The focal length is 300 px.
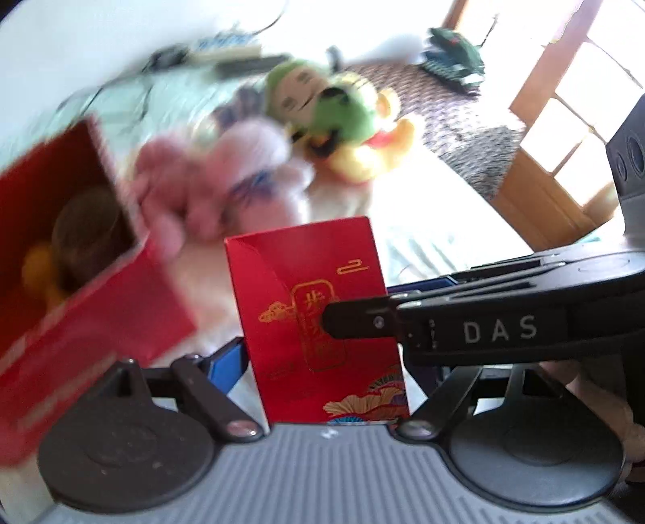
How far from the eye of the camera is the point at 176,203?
0.275 meters

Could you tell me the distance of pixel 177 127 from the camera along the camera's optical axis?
360 mm

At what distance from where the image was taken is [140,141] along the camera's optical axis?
0.336 metres

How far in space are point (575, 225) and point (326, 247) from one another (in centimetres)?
157.6

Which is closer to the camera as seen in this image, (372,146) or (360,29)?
(372,146)

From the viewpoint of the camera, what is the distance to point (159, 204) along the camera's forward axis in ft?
0.867

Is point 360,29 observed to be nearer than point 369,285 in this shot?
No

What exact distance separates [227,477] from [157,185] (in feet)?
0.972

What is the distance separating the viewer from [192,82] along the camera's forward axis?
0.426 m

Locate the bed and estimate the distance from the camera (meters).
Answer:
(435,210), 0.396 meters

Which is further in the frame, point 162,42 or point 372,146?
point 162,42

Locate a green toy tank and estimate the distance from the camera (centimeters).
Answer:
(455,53), 88.7 centimeters

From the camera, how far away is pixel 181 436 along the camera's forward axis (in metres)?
0.053

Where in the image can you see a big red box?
(81, 306)

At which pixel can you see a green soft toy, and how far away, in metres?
(323, 105), 0.270 metres

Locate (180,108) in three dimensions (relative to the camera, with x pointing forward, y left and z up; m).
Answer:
(0.384, 0.241, 0.252)

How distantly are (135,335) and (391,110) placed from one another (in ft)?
1.280

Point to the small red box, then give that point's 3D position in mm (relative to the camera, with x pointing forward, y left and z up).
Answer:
(315, 323), at (142, 9, -26)

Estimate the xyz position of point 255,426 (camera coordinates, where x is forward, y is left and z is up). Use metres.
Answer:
(0.060, 0.018, -0.036)

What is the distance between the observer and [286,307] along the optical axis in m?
0.142

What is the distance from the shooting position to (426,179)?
1.391 ft

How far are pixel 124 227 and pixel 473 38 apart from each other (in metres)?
1.655
